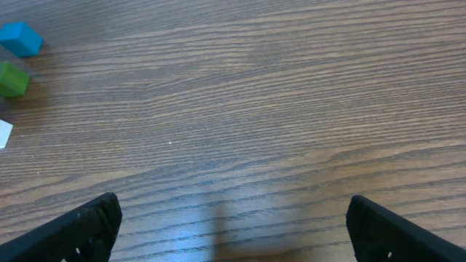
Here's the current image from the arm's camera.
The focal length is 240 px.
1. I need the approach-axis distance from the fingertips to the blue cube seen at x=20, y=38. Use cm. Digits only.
21.6
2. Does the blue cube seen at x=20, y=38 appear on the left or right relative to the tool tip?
left
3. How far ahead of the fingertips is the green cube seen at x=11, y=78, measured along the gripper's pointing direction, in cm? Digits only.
17.0
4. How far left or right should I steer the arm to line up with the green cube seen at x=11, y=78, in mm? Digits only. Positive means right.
-237
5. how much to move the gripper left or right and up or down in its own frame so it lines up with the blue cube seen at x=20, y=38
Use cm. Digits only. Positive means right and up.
(-24.8, 4.1)
